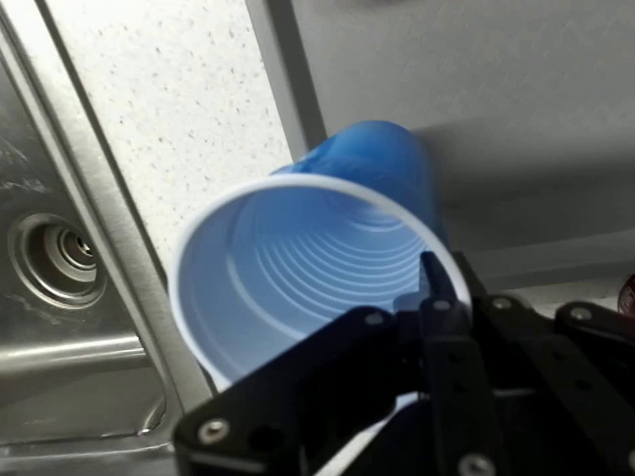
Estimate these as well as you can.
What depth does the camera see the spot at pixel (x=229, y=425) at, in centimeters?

8.9 cm.

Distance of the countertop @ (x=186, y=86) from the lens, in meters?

0.300 m.

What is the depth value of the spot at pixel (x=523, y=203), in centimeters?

27.7 cm.

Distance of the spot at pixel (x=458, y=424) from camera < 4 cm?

Nope.

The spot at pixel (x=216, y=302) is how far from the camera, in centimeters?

16.8 cm.

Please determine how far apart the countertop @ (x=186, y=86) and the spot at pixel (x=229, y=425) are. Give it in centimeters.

25.4 cm.

